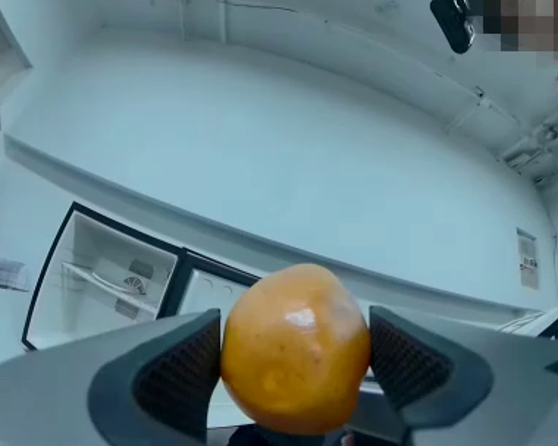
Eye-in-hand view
> What's the z-distance of the spot at pixel (416, 128) from the camera? No need to be exact.
About 154 cm
> Can you tell me which is farther away, the spot at pixel (309, 238) or the spot at pixel (282, 99)?
The spot at pixel (282, 99)
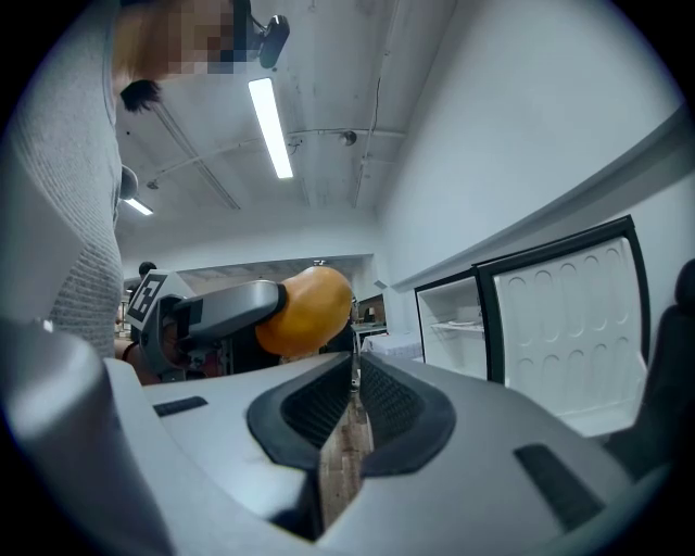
> What's the z-distance of the spot at pixel (379, 196) from the camera? No need to be exact.
About 267 cm
> Can you tell me which is farther away, the spot at pixel (367, 155) or the spot at pixel (472, 293)?
The spot at pixel (367, 155)
